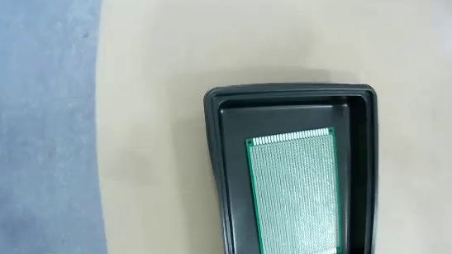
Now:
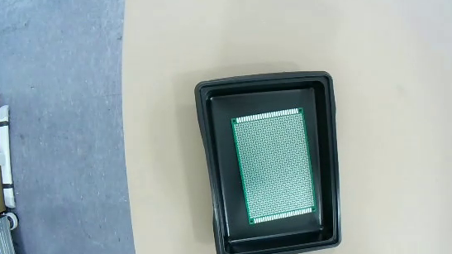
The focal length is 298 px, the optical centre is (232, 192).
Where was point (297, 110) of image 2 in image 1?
[327, 130]
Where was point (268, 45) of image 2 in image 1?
[294, 44]
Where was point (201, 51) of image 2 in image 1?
[207, 46]
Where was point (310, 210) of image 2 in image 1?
[335, 251]
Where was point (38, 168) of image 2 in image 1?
out of view
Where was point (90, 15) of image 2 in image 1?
[56, 9]
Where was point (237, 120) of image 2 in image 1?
[254, 141]
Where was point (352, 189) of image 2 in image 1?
[378, 222]
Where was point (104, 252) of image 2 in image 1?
out of view
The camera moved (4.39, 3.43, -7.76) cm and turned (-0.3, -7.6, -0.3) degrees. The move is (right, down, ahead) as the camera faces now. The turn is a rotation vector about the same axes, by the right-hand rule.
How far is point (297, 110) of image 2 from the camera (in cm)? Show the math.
Match in image 1: (327, 130)
Lens distortion: small
Corrected for the turn = (327, 130) rotated by (0.3, 7.6, 0.3) degrees = (373, 126)
Shift in x = 373 − 297 = 76 px
Pixels from centre = 373 − 232 = 141 px
Depth = (focal length × move right − pixels from centre × move ahead) / shift = (298 × 4.39 − 141 × (-7.76)) / 76 = (1308.22 − (-1094.16)) / 76 = 2402.38 / 76 = 31.6 cm
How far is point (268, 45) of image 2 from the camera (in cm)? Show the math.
Match in image 1: (294, 44)
Lens distortion: too large to triangulate
Depth ≈ 29.9 cm
